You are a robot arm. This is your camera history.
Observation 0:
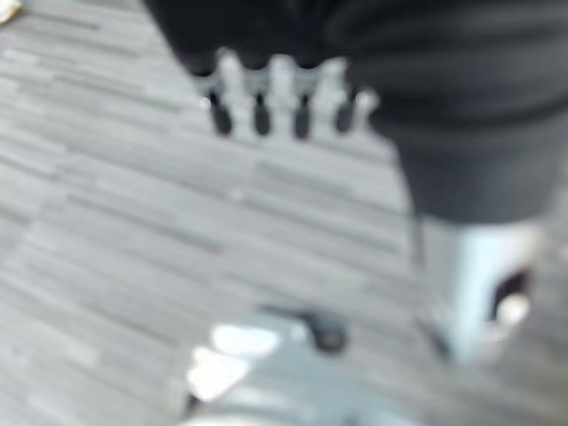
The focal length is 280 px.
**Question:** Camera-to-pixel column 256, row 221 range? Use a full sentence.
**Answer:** The z-distance from the camera to pixel column 256, row 221 is 594 millimetres.

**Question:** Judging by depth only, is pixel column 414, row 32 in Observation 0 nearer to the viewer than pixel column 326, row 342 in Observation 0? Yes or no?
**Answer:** Yes.

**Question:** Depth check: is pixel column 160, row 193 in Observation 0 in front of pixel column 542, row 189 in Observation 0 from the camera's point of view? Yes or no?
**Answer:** No.

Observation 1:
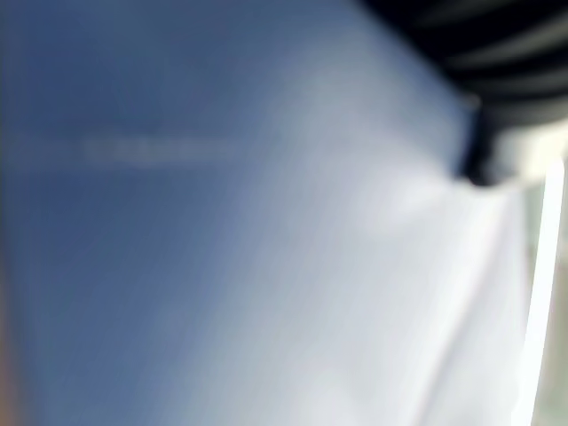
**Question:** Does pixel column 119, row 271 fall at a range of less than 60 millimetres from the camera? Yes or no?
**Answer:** No.

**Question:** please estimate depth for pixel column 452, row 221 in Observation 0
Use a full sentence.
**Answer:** Judging by eye, pixel column 452, row 221 in Observation 0 is 118 millimetres from the camera.

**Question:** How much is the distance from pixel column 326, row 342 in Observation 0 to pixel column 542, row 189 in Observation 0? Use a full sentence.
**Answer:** The direct distance between pixel column 326, row 342 in Observation 0 and pixel column 542, row 189 in Observation 0 works out to 463 millimetres.

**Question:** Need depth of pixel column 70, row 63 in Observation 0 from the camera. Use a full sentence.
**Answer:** Along the camera's viewing axis, pixel column 70, row 63 in Observation 0 is 763 millimetres out.

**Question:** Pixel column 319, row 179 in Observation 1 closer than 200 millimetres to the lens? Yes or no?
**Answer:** Yes.

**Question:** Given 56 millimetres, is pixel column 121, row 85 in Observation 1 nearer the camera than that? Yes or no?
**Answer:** No.

